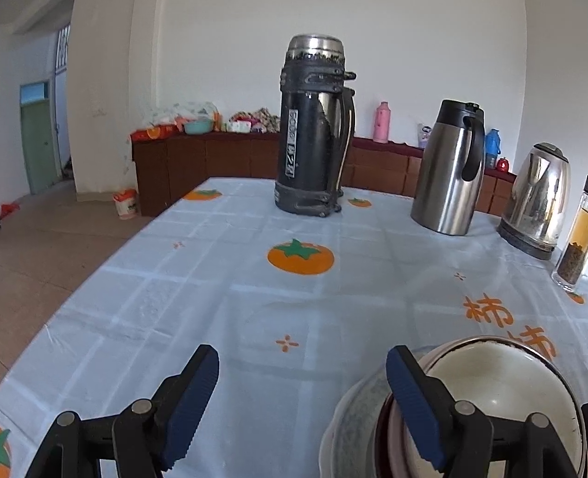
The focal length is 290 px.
The depth at the surface at (304, 224) is 0.49 metres.
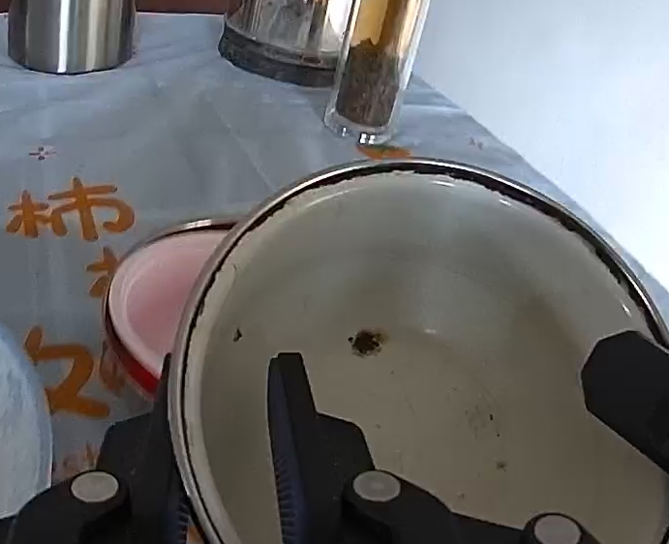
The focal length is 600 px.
The depth at the surface at (530, 378) is 0.14 metres.
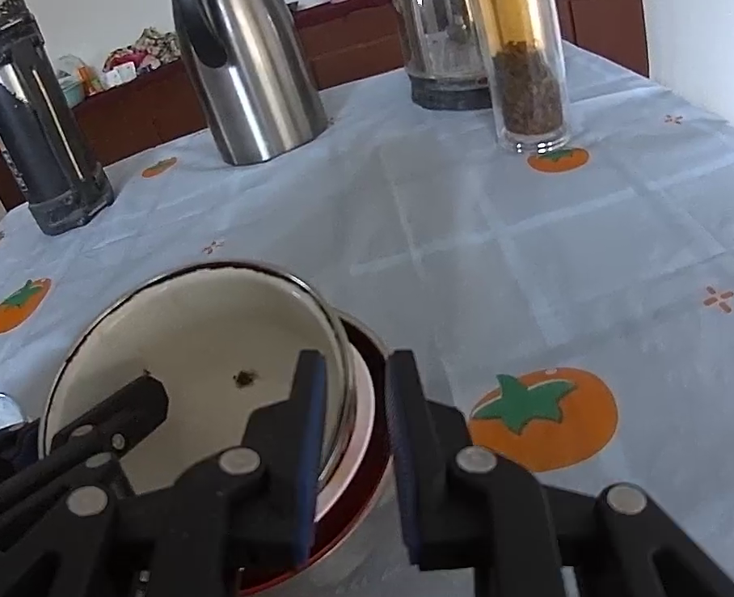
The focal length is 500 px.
The depth at the surface at (281, 52) is 0.46 metres.
